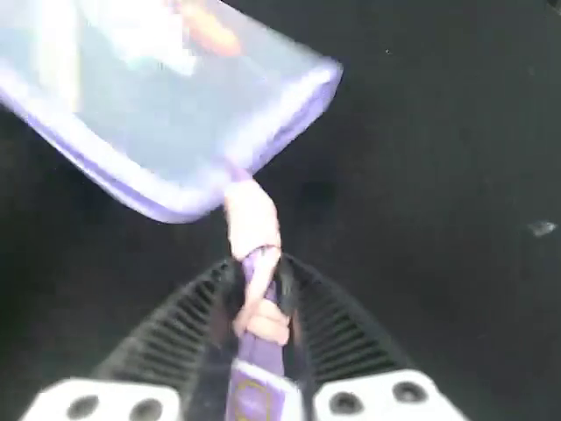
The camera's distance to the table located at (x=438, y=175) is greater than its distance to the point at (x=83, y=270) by 2.0 inches.
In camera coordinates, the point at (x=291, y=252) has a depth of 11.3 inches.
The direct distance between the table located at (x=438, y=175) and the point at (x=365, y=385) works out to 10.4 inches.
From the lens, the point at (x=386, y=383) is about 3.1 inches away.
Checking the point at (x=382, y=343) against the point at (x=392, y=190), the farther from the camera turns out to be the point at (x=392, y=190).
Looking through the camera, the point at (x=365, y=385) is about 3.1 inches away.
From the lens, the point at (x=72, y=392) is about 3.0 inches away.
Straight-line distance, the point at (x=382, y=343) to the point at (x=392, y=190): 8.9 inches.
